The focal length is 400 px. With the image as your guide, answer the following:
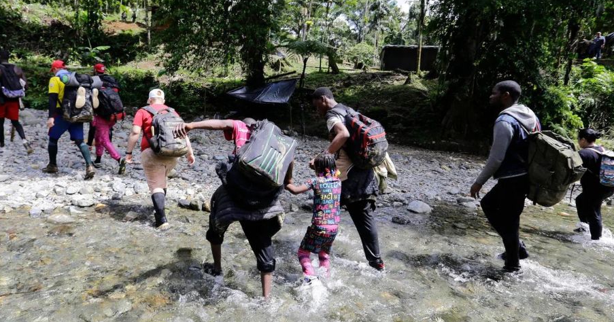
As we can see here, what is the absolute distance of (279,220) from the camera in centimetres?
361

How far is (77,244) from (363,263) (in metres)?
3.59

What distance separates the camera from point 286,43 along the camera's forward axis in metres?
13.7

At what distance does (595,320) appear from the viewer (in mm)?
4033

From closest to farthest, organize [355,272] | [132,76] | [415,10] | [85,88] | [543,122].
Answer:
[355,272] < [85,88] < [543,122] < [132,76] < [415,10]

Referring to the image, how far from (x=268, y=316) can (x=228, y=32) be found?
1197cm

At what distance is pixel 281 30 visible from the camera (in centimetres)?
1423

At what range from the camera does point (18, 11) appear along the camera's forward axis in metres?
22.0

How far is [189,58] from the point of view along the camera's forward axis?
47.0ft

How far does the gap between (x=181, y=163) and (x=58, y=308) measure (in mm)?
6002

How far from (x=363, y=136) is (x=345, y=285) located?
5.39ft

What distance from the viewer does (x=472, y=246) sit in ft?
19.4

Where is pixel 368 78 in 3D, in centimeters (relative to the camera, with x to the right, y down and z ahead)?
(261, -360, 1754)

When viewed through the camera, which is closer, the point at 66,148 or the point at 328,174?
the point at 328,174

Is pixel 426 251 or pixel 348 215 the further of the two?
pixel 348 215

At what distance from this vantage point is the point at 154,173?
5.31 meters

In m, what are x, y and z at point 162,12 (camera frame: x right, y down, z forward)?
(-5.25, -5.39, 13.94)

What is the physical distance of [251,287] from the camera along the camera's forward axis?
13.6ft

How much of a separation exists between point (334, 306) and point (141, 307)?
1.85m

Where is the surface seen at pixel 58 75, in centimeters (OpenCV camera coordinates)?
(-443, -152, 667)

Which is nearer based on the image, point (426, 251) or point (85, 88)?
point (426, 251)

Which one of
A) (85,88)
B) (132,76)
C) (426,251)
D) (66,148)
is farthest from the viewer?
(132,76)

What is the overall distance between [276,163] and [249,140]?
36cm
